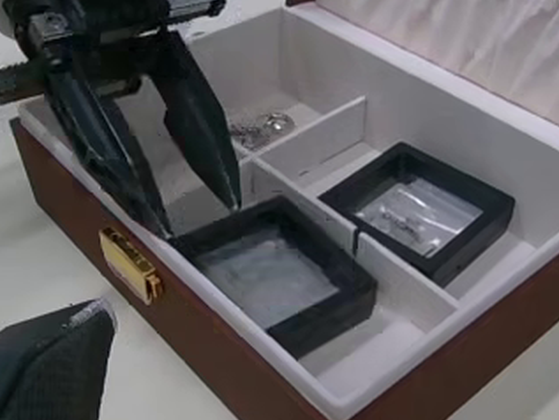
What's the range from the camera to the surface at column 32, row 101?
A: 0.450 metres
B: 0.655 metres
C: 0.309 metres
D: 0.952 metres
C: 0.309 metres
Measure how far the surface at column 186, row 103 and the surface at column 32, row 339 are from each other.
A: 0.122 metres
B: 0.224 metres
C: 0.066 metres
B: 0.224 metres
What's the z-distance of the surface at column 186, row 103 from the camera?
A: 0.294 metres
B: 0.159 metres
A: 0.294 metres
Would you say the surface at column 32, row 339 lies more than 0.06 metres from where the camera is?
A: Yes
B: No
A: Yes
Please determine how far apart the surface at column 48, row 375 and the surface at column 558, row 332 are.
A: 0.261 metres
B: 0.527 metres
A: 0.261 metres
